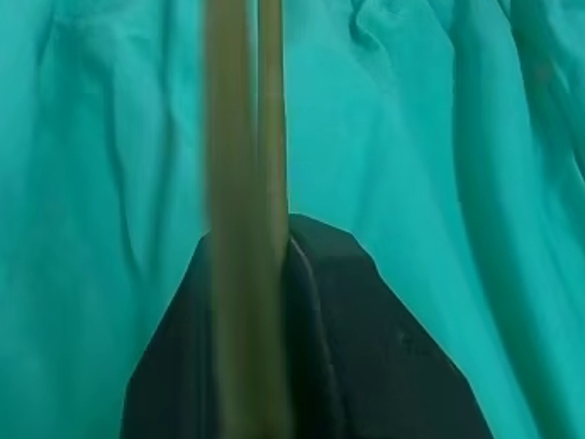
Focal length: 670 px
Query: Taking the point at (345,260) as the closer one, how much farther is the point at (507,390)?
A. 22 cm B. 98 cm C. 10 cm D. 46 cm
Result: C
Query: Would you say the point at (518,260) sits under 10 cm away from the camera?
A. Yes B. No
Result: B
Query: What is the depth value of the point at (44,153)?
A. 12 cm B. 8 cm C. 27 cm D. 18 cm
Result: D
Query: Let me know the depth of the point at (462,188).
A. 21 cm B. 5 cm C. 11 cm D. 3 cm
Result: A
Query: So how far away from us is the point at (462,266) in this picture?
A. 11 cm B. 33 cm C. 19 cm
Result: C
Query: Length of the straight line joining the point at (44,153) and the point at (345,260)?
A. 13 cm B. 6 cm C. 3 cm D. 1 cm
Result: A
